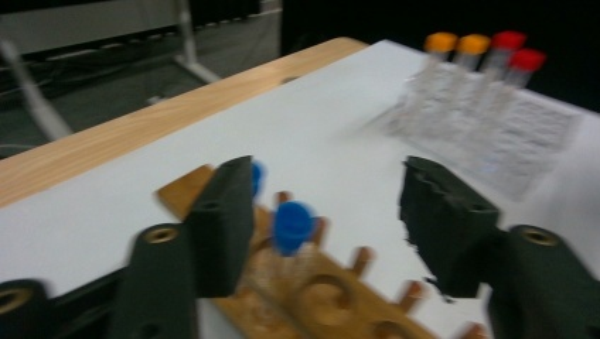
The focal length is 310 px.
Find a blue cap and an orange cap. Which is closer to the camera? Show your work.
Blue cap: pixel (295, 222), depth: about 11.6 cm
Orange cap: pixel (440, 43), depth: about 29.5 cm
Depths: 11.6 < 29.5
Closer to the camera: blue cap
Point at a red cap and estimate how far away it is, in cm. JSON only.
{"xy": [528, 60], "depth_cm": 25.8}
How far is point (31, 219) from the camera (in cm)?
24.3
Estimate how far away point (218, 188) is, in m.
0.078
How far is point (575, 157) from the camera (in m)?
0.374
